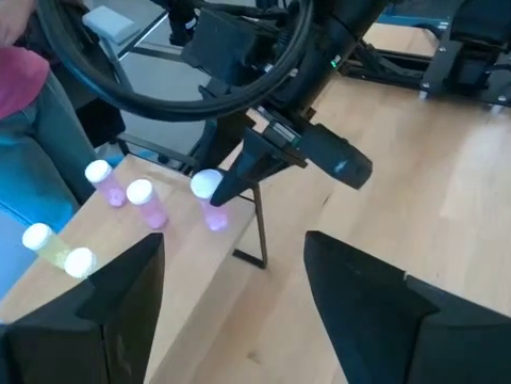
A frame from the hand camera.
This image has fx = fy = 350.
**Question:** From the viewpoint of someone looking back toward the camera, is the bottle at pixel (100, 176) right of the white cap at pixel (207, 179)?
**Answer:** yes

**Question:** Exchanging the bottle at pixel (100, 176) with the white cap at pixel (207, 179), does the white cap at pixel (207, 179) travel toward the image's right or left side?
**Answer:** left

